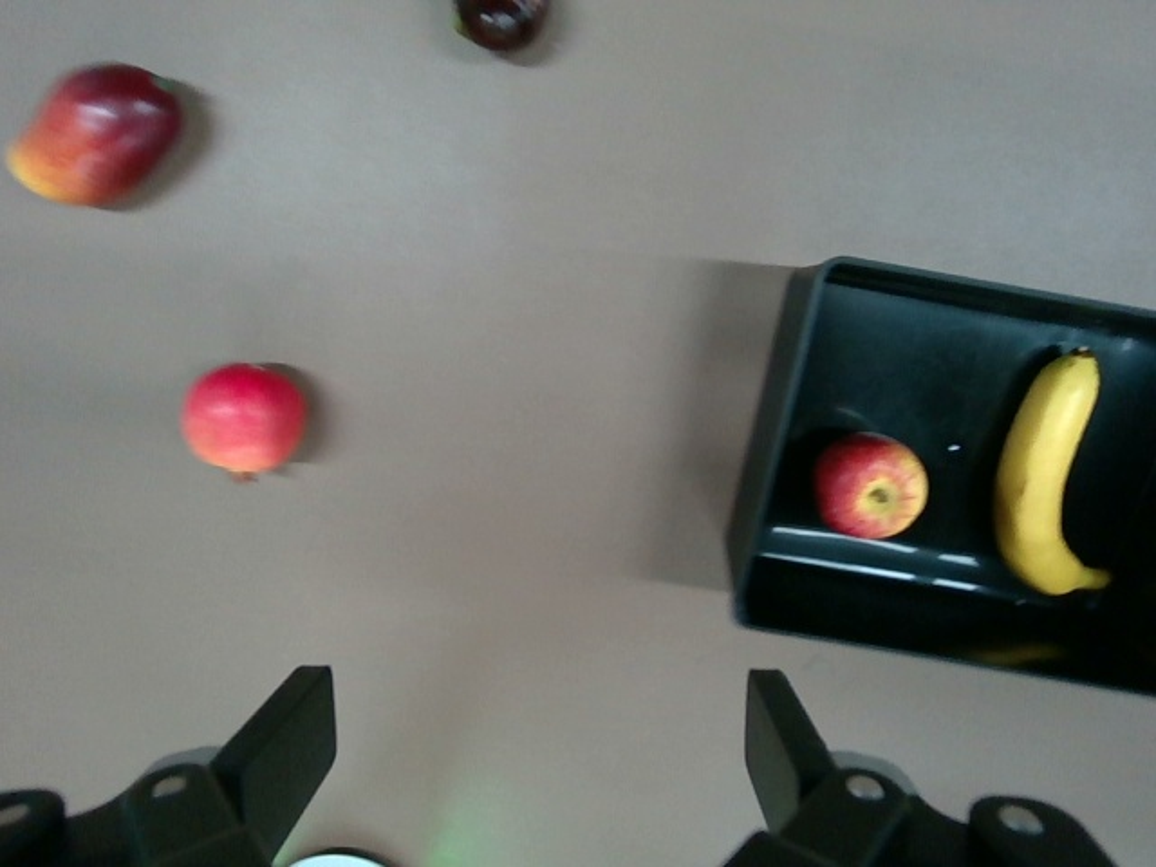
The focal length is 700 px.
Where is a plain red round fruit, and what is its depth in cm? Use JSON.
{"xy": [242, 419], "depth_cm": 47.6}
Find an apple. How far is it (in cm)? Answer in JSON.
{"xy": [869, 477], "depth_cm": 46.5}
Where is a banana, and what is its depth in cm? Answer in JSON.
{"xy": [1050, 425], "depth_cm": 47.8}
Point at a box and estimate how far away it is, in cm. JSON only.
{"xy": [925, 360], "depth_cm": 50.7}
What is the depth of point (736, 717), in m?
0.600
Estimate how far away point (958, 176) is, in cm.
46.9
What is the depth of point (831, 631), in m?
0.476
